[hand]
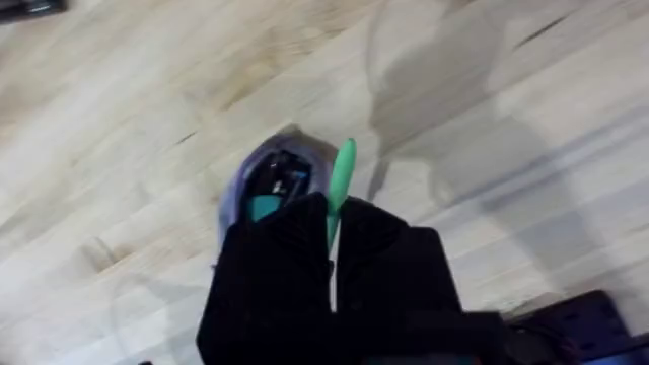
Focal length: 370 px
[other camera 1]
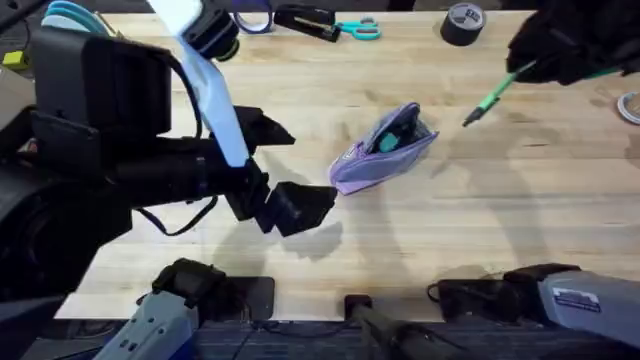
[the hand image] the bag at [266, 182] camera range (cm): 39.7
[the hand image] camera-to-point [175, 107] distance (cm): 45.2
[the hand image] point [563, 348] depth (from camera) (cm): 40.7
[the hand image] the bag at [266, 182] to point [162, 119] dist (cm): 17.2
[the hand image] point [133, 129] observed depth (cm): 47.2
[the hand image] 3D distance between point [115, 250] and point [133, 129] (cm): 18.7
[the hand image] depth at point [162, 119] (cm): 46.0
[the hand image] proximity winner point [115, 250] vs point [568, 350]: point [568, 350]
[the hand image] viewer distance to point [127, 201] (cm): 50.5
